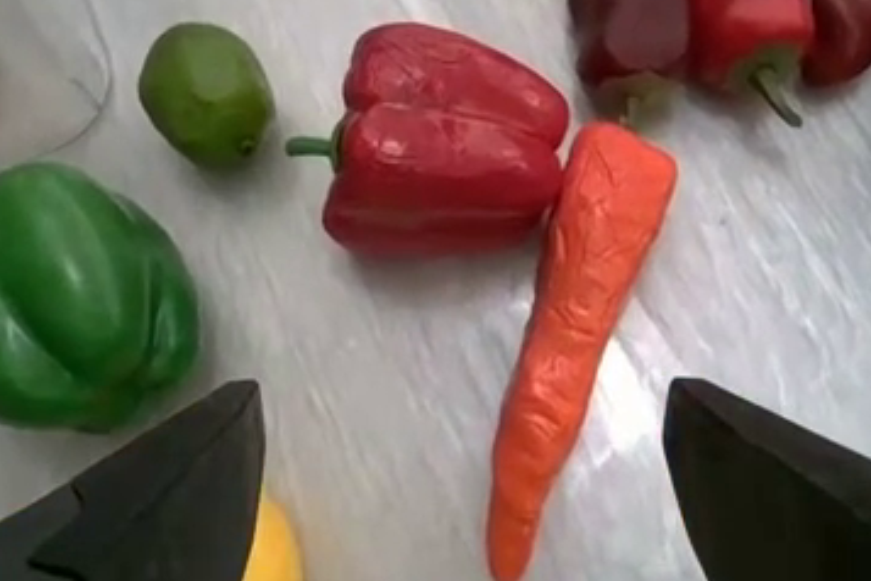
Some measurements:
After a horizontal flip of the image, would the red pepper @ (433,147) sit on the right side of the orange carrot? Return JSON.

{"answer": "yes"}

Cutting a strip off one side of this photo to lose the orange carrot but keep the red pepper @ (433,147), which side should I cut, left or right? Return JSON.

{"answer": "right"}

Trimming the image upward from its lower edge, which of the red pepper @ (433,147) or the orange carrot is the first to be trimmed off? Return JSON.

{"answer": "the orange carrot"}

